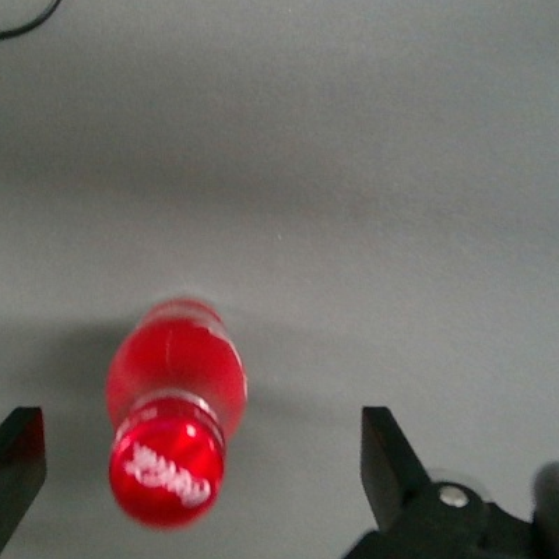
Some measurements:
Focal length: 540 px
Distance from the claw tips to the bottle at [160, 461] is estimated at 4.1 cm.
